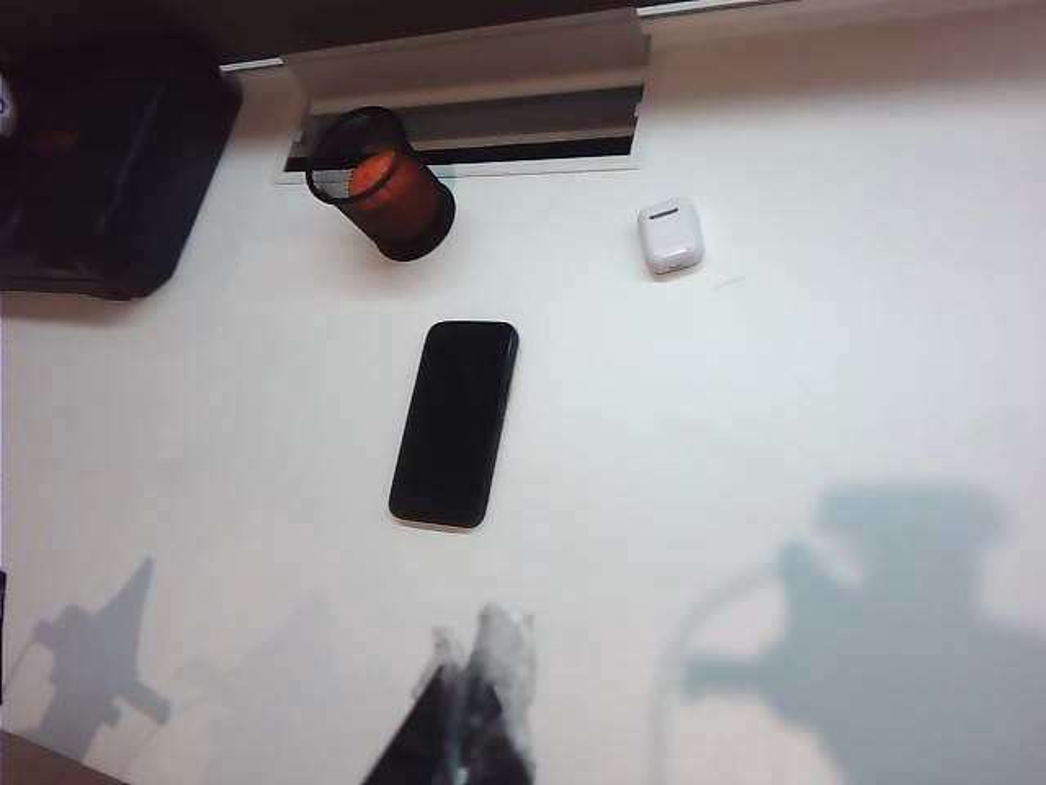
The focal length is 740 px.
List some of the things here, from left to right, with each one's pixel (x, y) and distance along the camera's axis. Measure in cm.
- black box: [113, 154], 73.1 cm
- black mesh cup: [365, 165], 61.3 cm
- orange object: [402, 208], 61.7 cm
- black smartphone: [443, 471], 56.3 cm

